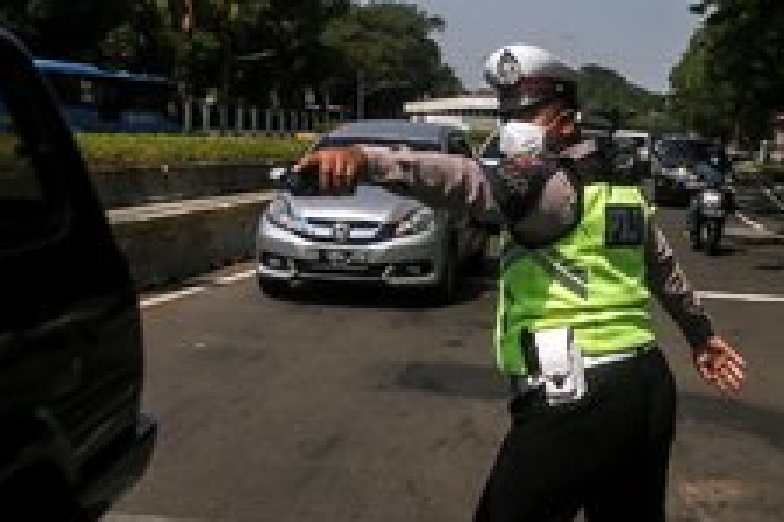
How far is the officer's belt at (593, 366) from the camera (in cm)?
340.6
